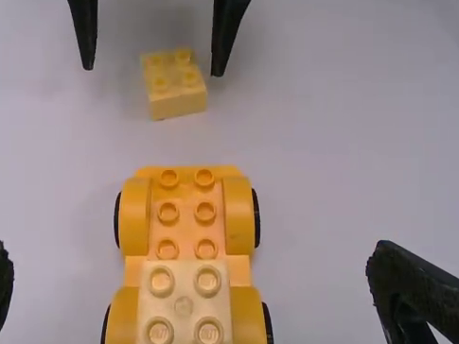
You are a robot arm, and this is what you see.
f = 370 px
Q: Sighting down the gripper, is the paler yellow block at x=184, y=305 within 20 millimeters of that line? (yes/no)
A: No.
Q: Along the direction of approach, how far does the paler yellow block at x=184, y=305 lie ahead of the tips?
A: 13 millimeters.
